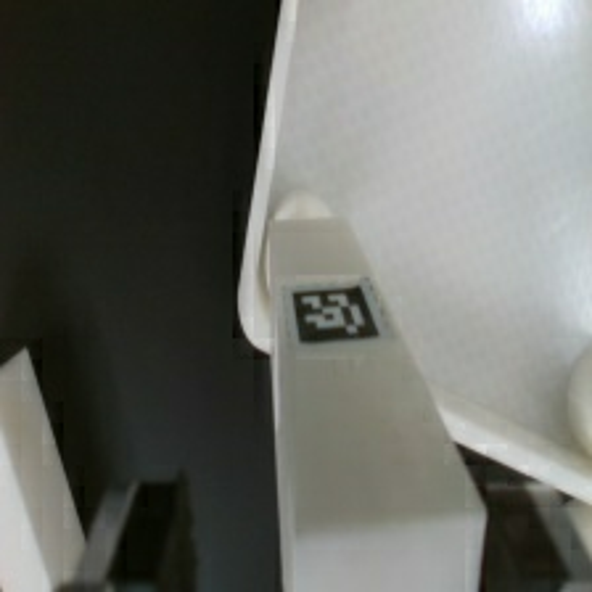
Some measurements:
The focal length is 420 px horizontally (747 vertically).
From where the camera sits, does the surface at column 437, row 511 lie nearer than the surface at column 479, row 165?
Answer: yes
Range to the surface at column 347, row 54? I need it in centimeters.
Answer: approx. 19.6 cm
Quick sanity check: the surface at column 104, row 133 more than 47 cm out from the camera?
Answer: no
